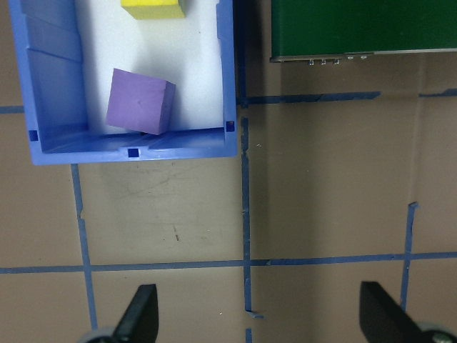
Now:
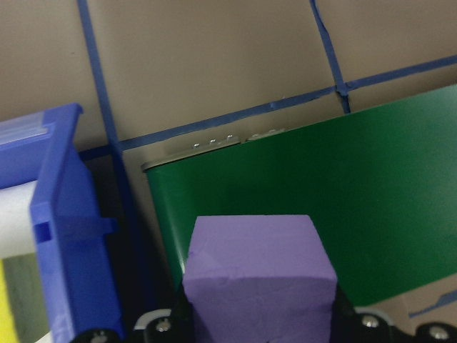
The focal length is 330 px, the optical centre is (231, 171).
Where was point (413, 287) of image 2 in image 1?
[433, 47]
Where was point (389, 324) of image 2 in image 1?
on the gripper
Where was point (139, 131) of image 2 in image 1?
out of view
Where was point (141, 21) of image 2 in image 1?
out of view
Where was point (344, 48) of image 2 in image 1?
out of view
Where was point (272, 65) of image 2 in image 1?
out of view
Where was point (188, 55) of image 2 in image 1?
out of view
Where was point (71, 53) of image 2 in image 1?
out of view
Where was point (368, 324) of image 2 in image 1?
on the gripper
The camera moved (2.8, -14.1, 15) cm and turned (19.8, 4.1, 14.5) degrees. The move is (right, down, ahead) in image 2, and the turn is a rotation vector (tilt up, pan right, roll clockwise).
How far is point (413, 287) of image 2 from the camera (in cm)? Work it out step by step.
Match in image 1: (433, 47)
Lens distortion: small
Corrected for the turn = (433, 47) rotated by (-19.8, -4.1, -14.5) degrees = (368, 130)
Disparity in y = 130 - 287 = -157 px
Pixels from centre = 130 - 171 = -41 px
Depth = (focal length * move down - pixels from centre * move ahead) / disparity = (330 * (-14.1) - (-41) * 15) / (-157) = (-4653 - (-615)) / (-157) = -4038 / (-157) = 25.7 cm
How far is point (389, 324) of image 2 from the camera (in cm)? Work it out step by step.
Match in image 1: it moves with the camera, so can't triangulate
Depth by eye: about 10.5 cm
